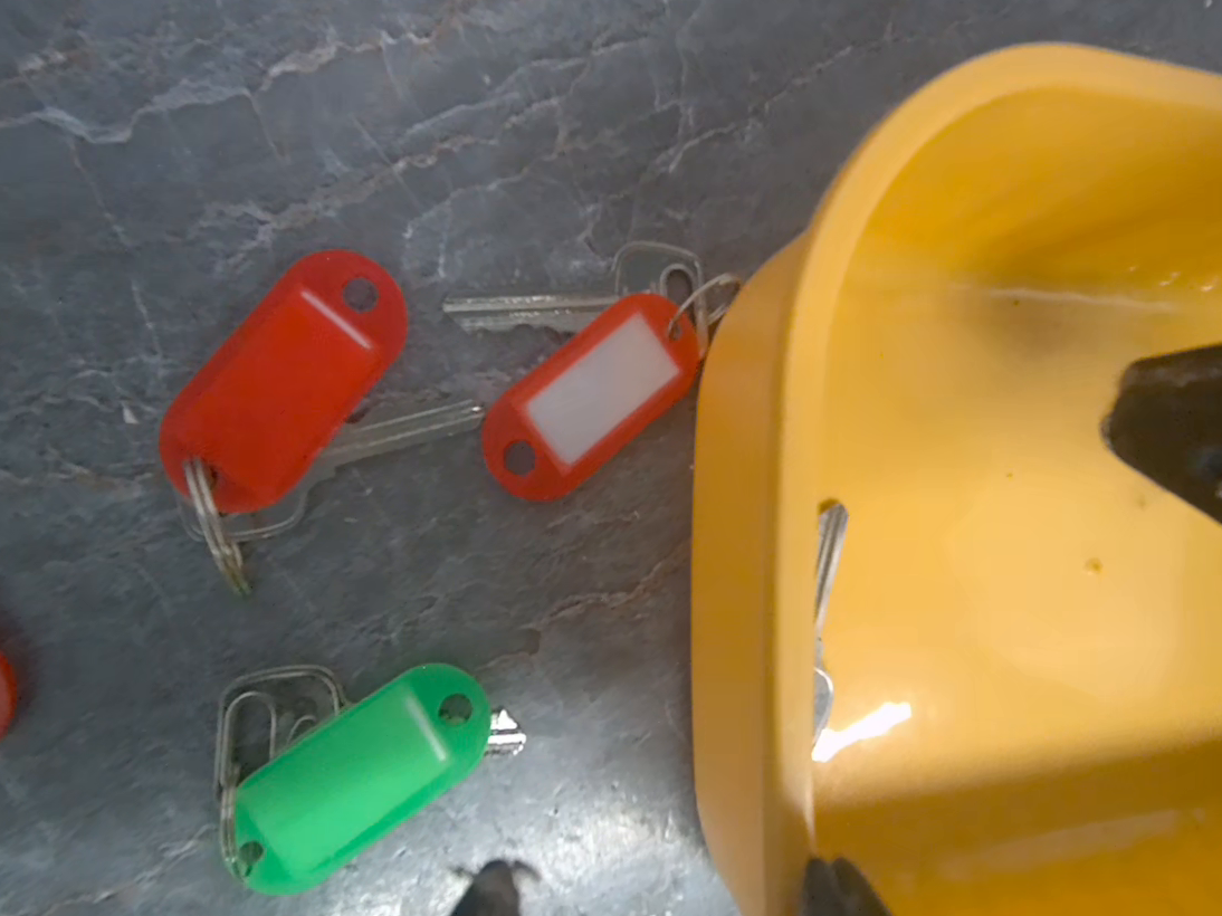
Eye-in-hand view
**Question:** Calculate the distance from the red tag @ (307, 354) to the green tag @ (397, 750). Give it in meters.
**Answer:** About 0.068 m

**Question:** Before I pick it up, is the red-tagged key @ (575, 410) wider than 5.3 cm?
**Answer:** No

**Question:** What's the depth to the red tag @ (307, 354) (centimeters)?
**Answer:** About 13.1 cm

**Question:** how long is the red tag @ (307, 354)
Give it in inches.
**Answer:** About 1.7 in

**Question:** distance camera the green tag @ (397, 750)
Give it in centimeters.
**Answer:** About 13.7 cm

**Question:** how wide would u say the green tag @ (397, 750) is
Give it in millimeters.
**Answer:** About 22 mm

